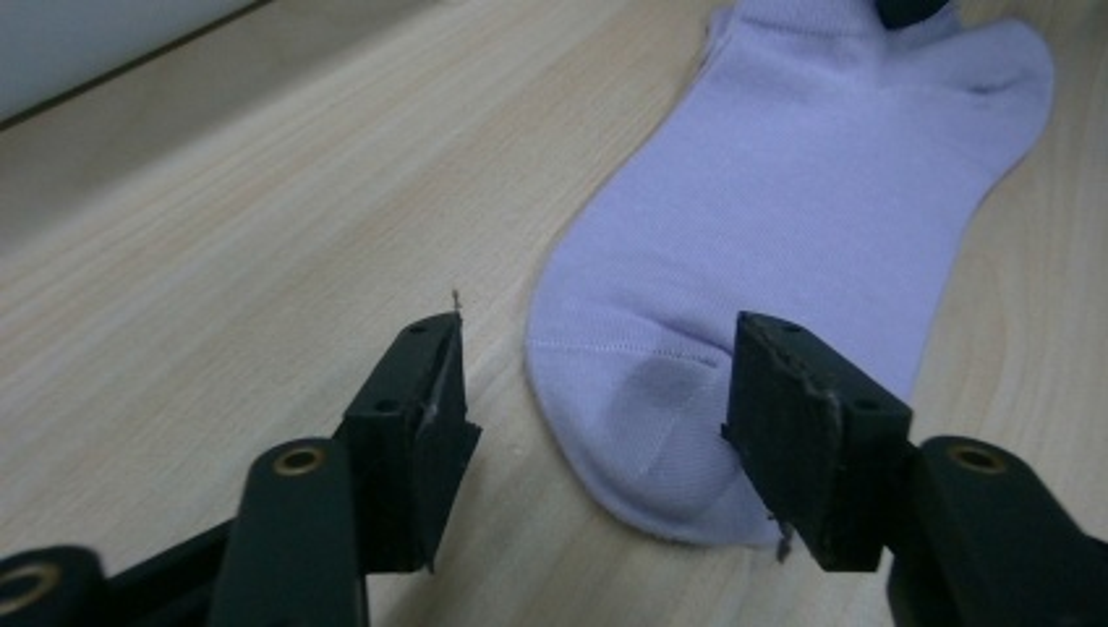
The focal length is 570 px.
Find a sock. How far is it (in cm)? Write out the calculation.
Position in the image: (787, 207)
Edge pixels: (643, 149), (925, 343)
Span in the image = sqrt((925 - 643)^2 + (343 - 149)^2) = 342 px
Physical span ≈ 8.6 cm
Depth = focal length * physical span / span in the image = 570 * 8.6 / 342 = 14.3 cm
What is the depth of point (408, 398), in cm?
7.0
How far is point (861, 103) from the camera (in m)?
0.173
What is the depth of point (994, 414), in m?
0.134
